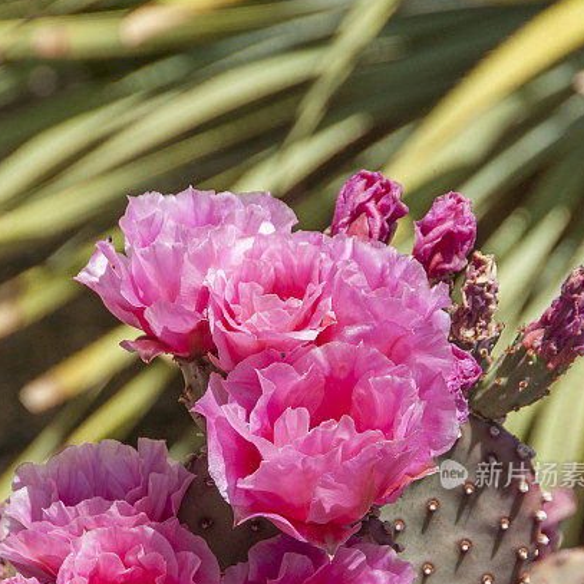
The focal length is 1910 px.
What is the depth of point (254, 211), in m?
0.63
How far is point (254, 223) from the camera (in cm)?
63.3
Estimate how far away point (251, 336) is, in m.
0.59
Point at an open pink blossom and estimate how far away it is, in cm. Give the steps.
Position in the image: (322, 436)
Edge pixels: (210, 451), (454, 422)
Apparent span = √((454 - 210)² + (451 - 422)²) = 246 px
Real span ≈ 7.5 cm
Distance from the camera = focal length · real span / apparent span = 1910 · 7.5 / 246 = 58.2 cm
